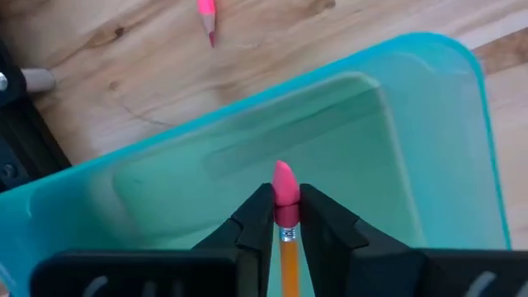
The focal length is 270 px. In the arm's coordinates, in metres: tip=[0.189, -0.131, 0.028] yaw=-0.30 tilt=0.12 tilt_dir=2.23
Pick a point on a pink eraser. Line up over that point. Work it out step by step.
Pink eraser: at (285, 184)
Going straight down, the gripper lands at: (290, 197)
Error right in the image ≈ -0.003 m
Error up in the image ≈ 0.009 m
Image right, in the arm's axes = (cos(yaw), sin(yaw)) = (cos(-0.30), sin(-0.30)) = (0.955, -0.296)
Image up, in the arm's axes = (-sin(yaw), cos(yaw)) = (0.296, 0.955)
Move = error right · image right + error up · image up = -0.003 · (0.955, -0.296) + 0.009 · (0.296, 0.955) = (0.000, 0.009) m
Goal = tip + move = (0.189, -0.131) + (0.000, 0.009) = (0.189, -0.122) m
Distance to move = √(0.000² + 0.009²) = 0.009 m
Lined up already (within 0.02 m)? 0.009 < 0.02, so yes
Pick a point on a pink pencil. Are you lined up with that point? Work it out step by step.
Pink pencil: at (209, 17)
Going straight down, the gripper lands at: (290, 197)
Error right in the image ≈ -0.044 m
Error up in the image ≈ 0.077 m
Image right, in the arm's axes = (cos(yaw), sin(yaw)) = (cos(-0.30), sin(-0.30)) = (0.955, -0.296)
Image up, in the arm's axes = (-sin(yaw), cos(yaw)) = (0.296, 0.955)
Move = error right · image right + error up · image up = -0.044 · (0.955, -0.296) + 0.077 · (0.296, 0.955) = (-0.019, 0.087) m
Goal = tip + move = (0.189, -0.131) + (-0.019, 0.087) = (0.170, -0.044) m
Distance to move = √((-0.019)² + 0.087²) = 0.089 m
Lined up (within 0.02 m)? 0.089 ≥ 0.02, so no
